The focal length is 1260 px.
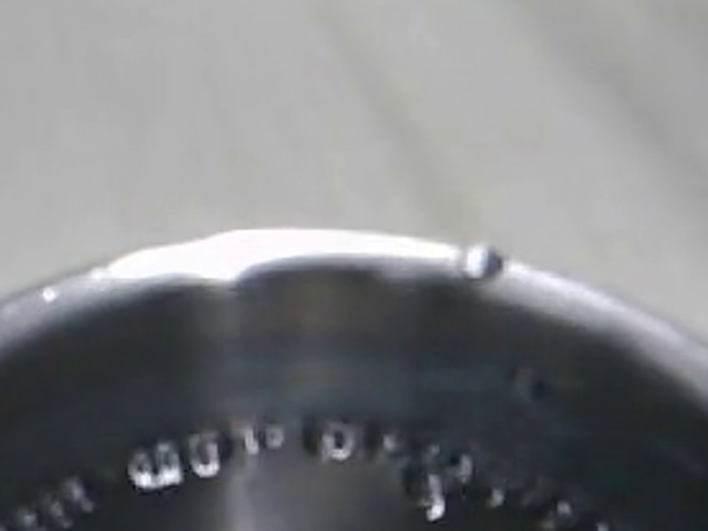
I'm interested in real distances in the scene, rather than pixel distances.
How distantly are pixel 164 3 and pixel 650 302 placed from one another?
0.642ft

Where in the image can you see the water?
(428,478)

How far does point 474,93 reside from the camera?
0.36 metres

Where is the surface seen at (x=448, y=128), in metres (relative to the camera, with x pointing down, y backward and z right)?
(-0.036, -0.340, 0.025)

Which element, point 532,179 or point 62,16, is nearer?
point 532,179

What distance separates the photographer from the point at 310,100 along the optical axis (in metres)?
0.35

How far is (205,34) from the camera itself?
0.38 metres

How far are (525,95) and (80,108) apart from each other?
0.401 ft

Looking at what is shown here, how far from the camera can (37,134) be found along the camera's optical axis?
0.33m

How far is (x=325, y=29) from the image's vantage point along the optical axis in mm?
388

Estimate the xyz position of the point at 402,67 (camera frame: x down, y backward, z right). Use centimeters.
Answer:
(-5.7, -36.9, 1.4)

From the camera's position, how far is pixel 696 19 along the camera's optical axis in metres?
0.40

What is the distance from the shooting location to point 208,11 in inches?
15.60

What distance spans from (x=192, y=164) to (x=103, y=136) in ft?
0.09

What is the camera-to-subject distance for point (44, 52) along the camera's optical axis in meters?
0.37

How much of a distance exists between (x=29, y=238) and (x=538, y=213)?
121mm
